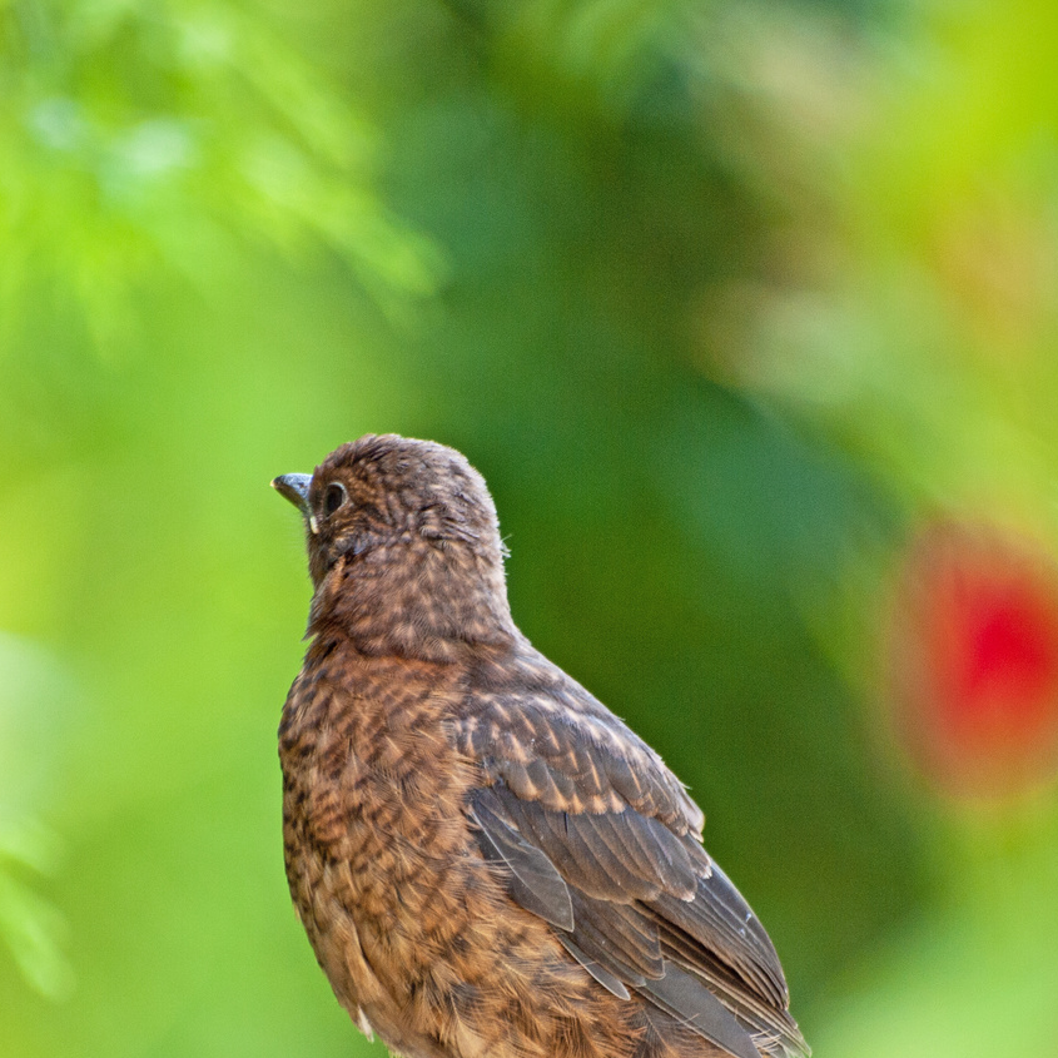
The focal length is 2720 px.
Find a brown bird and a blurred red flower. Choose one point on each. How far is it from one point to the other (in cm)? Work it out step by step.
Brown bird: at (505, 863), depth: about 48.5 cm
Blurred red flower: at (988, 660), depth: about 49.9 cm
Gap in the image plane: about 9.6 cm
Depth gap = 49.9 - 48.5 = 1.4 cm
Total distance = sqrt(gap in the image plane^2 + depth gap^2) = sqrt(9.6^2 + 1.4^2) = 9.7 cm
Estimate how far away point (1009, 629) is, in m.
0.499
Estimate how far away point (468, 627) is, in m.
0.510
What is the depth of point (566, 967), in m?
0.487
